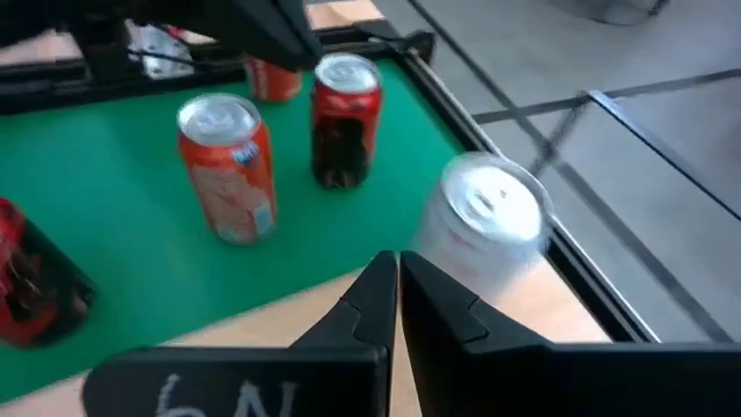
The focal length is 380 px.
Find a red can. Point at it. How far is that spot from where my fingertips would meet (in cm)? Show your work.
Where the fingertips would meet: at (404, 272), depth ≈ 10.9 cm
Red can: at (273, 81), depth ≈ 43.8 cm
Forward = object depth - fingertip depth = 43.8 - 10.9 = 32.9 cm
Right of the fingertips ≈ -12.0 cm
Down from the fingertips ≈ -16.6 cm
Straight-line distance = √(forward² + right² + down²) = √(32.9² + (-12.0)² + (-16.6)²) = 38.8 cm
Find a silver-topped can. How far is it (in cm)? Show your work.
Location: (482, 235)
Opposite edges: (436, 186), (538, 258)
Size in the image = √((538 - 436)² + (258 - 186)²) = 125 px
Physical size ≈ 6.3 cm
Depth = focal length × physical size / size in the image = 380 × 6.3 / 125 = 19.2 cm
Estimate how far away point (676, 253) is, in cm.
149.2
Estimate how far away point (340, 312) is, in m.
0.07
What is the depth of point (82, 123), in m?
0.42
